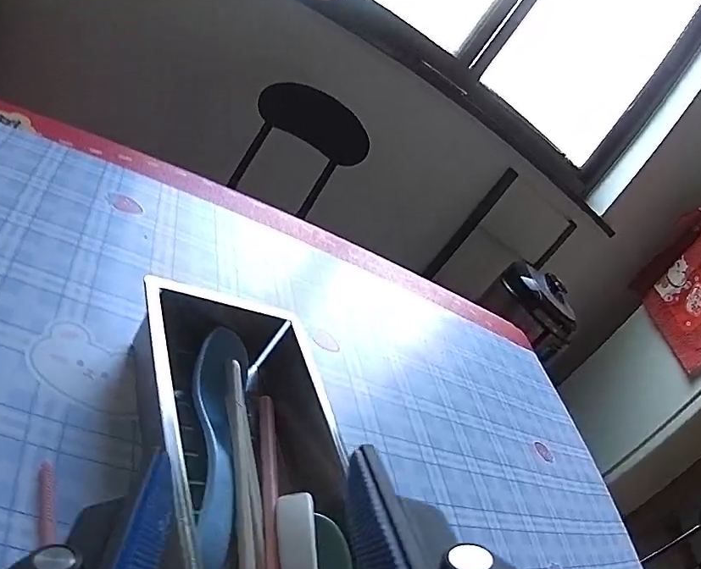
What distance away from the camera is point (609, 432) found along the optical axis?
164.5 cm

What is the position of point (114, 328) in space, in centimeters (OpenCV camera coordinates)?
(-12.9, 2.3, 26.7)

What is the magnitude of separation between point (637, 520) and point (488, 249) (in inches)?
53.93

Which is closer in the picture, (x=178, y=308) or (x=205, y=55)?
(x=178, y=308)

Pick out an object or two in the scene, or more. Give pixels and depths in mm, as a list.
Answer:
- thin pink chopstick (45,501): 167 mm

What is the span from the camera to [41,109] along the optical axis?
0.974 meters

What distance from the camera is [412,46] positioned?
1.245m

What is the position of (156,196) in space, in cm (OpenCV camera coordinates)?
(-15.5, -7.5, 40.1)

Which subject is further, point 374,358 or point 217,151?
point 217,151

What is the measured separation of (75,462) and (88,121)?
41.70 inches

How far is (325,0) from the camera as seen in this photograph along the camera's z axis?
3.364 ft

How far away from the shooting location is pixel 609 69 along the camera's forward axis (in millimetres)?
1460

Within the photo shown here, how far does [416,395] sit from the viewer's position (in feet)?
1.352

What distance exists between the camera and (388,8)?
1.209m

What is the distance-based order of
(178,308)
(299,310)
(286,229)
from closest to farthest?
(178,308)
(299,310)
(286,229)

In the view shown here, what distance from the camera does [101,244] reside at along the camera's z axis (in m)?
0.314

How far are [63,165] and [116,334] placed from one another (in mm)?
177

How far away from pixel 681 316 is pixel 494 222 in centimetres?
78.1
